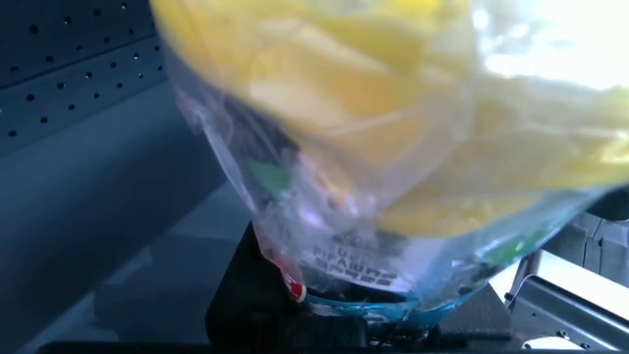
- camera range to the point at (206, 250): 10.2 inches
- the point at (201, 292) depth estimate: 9.4 inches
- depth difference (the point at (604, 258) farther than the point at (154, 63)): 5.5 inches
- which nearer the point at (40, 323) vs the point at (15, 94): the point at (40, 323)
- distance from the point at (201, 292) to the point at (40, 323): 3.9 inches
